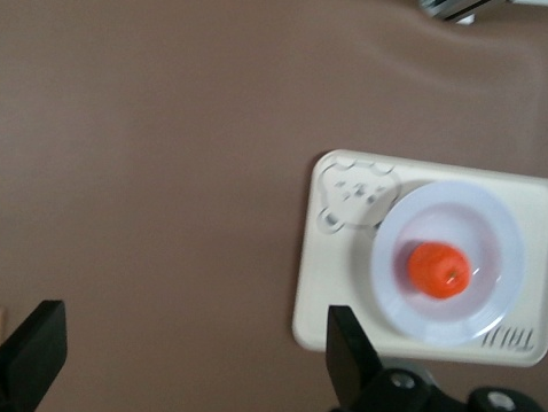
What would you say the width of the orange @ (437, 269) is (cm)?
~7.8 cm
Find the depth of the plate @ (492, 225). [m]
~0.626 m
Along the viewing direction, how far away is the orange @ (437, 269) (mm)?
~569 mm
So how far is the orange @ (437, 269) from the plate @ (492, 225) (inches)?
~5.1 in
